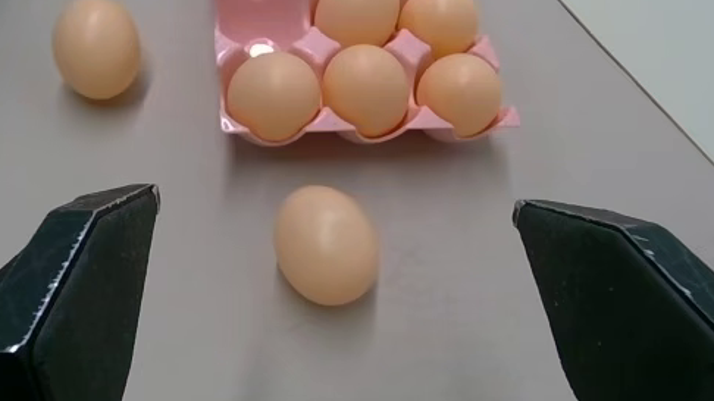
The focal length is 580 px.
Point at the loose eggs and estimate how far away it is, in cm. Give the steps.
Location: (326, 246)
Opposite edges: (326, 187), (326, 306)
Apparent span = 306 - 187 = 119 px
Physical span ≈ 4.6 cm
Depth = focal length * physical span / apparent span = 580 * 4.6 / 119 = 22.4 cm
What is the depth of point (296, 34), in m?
0.290
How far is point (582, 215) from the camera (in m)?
0.083
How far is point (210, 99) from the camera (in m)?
0.284
